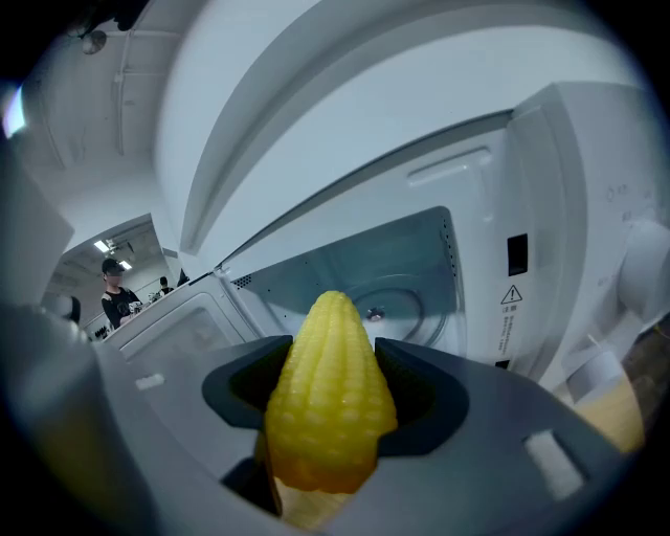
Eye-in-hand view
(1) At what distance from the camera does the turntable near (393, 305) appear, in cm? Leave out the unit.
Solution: 29.3
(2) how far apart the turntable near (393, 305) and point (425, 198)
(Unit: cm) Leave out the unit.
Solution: 26.1
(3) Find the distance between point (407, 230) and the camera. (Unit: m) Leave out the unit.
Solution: 0.311
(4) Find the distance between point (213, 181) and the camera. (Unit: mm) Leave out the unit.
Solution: 716
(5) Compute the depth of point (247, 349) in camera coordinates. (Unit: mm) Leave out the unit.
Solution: 64
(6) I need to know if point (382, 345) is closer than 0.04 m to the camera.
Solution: nope
